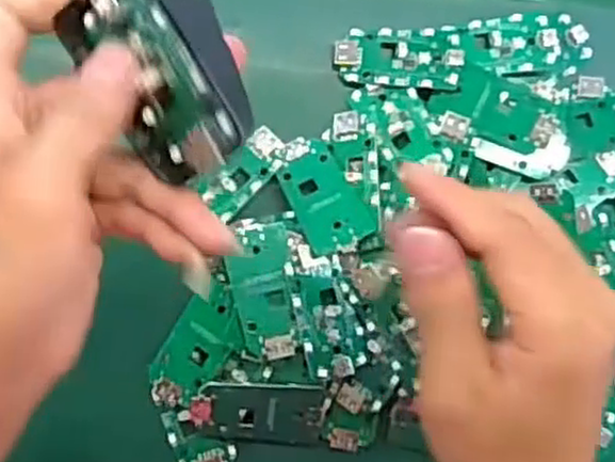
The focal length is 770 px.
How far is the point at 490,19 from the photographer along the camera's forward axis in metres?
0.406

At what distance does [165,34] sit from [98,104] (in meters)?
0.030

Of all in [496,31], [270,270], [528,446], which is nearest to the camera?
[528,446]

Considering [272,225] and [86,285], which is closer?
[86,285]

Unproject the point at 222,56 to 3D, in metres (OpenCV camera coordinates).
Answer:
(-0.027, -0.056, 0.246)

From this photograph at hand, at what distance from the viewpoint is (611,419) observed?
398mm

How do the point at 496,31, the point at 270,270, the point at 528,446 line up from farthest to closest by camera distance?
the point at 496,31 → the point at 270,270 → the point at 528,446

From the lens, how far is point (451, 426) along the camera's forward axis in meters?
0.266

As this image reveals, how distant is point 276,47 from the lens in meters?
0.400

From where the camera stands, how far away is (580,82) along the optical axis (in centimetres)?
40.9

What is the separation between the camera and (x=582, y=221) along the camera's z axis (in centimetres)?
38.6

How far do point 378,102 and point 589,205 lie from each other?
0.387ft

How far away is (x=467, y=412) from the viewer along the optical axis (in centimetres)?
25.9

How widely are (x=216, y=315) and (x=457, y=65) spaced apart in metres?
0.175

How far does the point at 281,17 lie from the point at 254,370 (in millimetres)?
183

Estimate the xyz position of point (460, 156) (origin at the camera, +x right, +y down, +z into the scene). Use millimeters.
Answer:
(77, -38, 388)

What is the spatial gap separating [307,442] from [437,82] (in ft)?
0.627

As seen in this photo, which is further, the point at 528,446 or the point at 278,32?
the point at 278,32

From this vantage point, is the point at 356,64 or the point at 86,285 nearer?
the point at 86,285

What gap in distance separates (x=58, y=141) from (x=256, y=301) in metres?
0.158

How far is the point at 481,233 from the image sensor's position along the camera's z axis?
0.834 ft

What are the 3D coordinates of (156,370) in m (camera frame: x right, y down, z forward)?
(-0.074, 0.068, 0.374)

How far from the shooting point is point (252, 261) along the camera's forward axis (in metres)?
0.368
